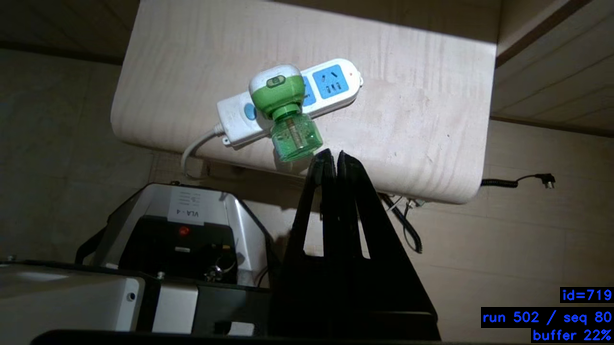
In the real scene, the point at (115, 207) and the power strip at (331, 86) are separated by 108 centimetres, point to point.
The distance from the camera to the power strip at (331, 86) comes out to 37 centimetres.
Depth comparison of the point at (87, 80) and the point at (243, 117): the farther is the point at (87, 80).
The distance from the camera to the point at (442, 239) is 118 centimetres.
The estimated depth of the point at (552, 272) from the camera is 117 centimetres.
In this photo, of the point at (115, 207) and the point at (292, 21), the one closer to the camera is the point at (292, 21).
